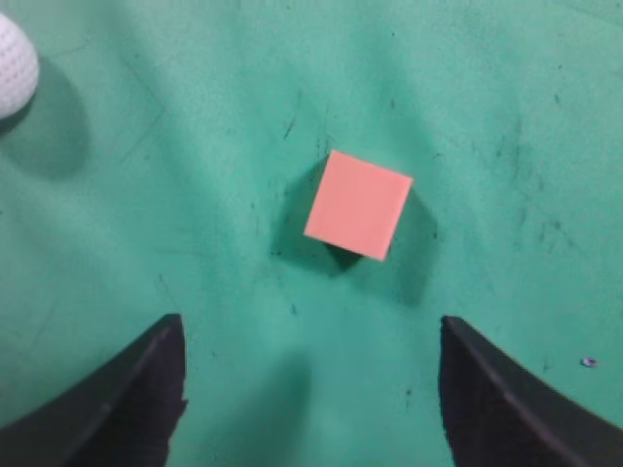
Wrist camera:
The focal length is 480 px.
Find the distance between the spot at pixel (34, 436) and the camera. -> 0.068 m
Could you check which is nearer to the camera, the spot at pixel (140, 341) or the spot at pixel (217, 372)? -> the spot at pixel (140, 341)
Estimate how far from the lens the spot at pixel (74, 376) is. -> 0.208 m
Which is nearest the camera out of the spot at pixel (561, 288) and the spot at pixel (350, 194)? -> the spot at pixel (350, 194)
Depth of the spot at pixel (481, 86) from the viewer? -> 0.180 m
